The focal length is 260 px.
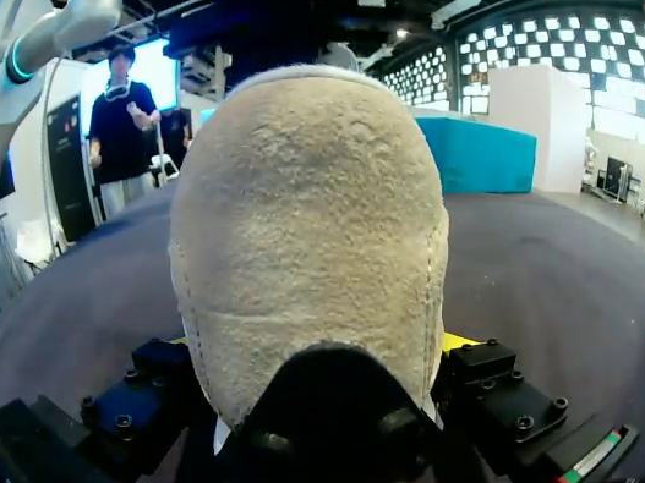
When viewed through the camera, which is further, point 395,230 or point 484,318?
point 484,318

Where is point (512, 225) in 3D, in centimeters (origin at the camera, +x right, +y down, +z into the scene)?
(25.8, -2.0, 28.2)

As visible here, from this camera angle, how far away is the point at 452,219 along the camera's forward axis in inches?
12.15

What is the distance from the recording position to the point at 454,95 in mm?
4512

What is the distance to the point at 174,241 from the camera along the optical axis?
0.201 feet

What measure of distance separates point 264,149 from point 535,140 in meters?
0.652

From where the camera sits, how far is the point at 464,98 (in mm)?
4322

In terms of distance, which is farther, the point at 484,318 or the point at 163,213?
the point at 163,213

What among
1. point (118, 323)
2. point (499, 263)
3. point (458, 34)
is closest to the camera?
point (118, 323)

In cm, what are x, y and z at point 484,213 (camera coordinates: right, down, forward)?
(23.8, -4.0, 32.6)

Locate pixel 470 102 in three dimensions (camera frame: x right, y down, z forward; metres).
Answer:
(3.145, -2.951, 4.224)

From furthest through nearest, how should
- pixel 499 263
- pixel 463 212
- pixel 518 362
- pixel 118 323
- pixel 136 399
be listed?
pixel 463 212 > pixel 499 263 > pixel 118 323 > pixel 518 362 > pixel 136 399

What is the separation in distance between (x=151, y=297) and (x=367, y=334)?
0.632ft

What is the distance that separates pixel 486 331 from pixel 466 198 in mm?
332

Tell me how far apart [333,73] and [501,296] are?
0.620 ft

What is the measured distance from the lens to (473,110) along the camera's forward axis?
4271mm

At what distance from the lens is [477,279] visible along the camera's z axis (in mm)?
182

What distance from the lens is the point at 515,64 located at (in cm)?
302.8

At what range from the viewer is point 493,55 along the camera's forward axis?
3.333 metres

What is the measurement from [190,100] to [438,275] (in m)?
6.291

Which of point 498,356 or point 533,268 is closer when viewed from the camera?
point 498,356

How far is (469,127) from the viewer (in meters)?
0.374

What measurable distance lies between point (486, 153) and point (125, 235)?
25.10 inches
